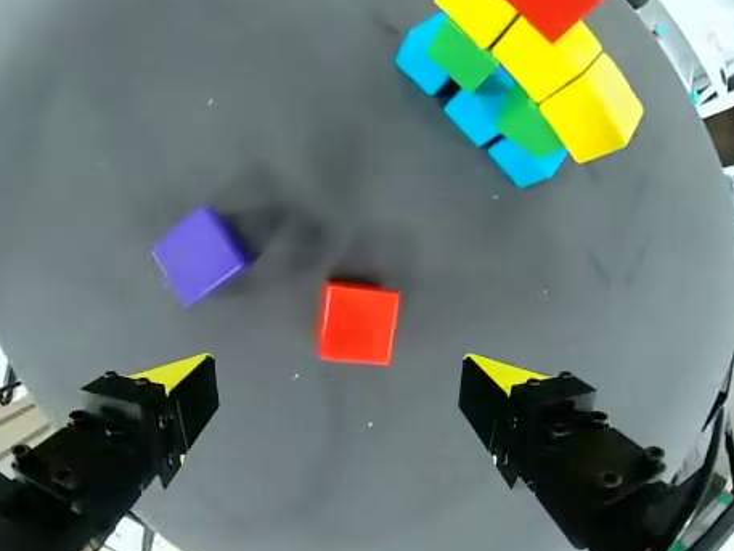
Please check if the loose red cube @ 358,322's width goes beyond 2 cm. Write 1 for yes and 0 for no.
1

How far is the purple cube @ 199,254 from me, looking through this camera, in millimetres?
124

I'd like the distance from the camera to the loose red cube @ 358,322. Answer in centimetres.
13.1

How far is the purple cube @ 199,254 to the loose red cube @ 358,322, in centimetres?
6.8

